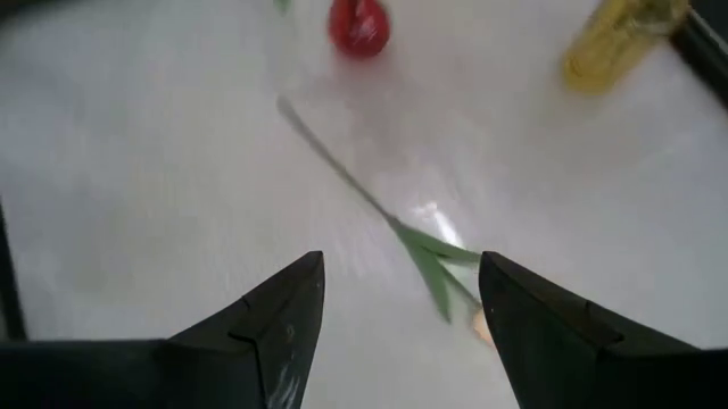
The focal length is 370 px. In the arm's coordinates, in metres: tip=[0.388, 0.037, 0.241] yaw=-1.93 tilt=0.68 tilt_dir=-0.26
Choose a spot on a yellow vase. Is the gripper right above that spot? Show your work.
Yellow vase: pixel (630, 23)
Going straight down, the gripper lands at: (400, 306)
Error right in the picture ≈ 0.199 m
Error up in the picture ≈ 0.227 m
Picture right, in the arm's axes = (cos(yaw), sin(yaw)) = (cos(-1.93), sin(-1.93)) = (-0.352, -0.936)
Picture up, in the arm's axes = (-sin(yaw), cos(yaw)) = (0.936, -0.352)
Move = error right · picture right + error up · picture up = 0.199 · (-0.352, -0.936) + 0.227 · (0.936, -0.352) = (0.142, -0.266) m
New position = tip + move = (0.388, 0.037) + (0.142, -0.266) = (0.530, -0.229) m
Distance to move = √(0.142² + (-0.266)²) = 0.302 m
Lined up (within 0.02 m)? 0.302 ≥ 0.02, so no
